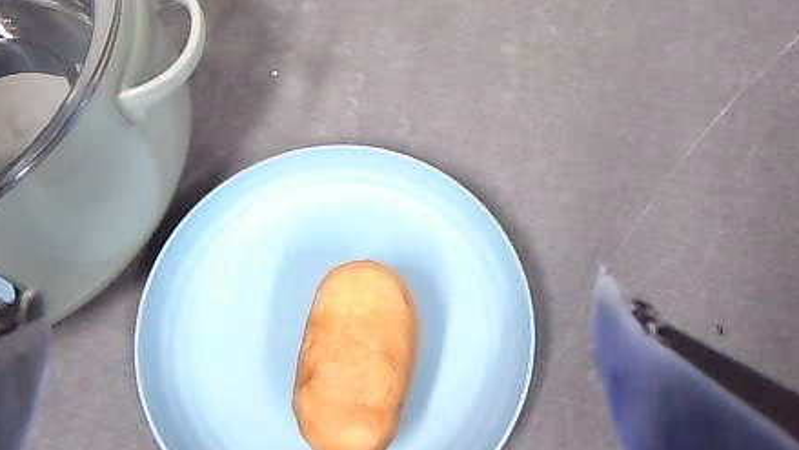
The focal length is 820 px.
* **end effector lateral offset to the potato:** right by 15 mm
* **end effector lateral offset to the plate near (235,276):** left by 49 mm
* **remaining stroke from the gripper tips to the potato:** 194 mm
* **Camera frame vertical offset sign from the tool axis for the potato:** down
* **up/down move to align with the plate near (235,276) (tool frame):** down by 151 mm
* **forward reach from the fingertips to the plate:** 279 mm
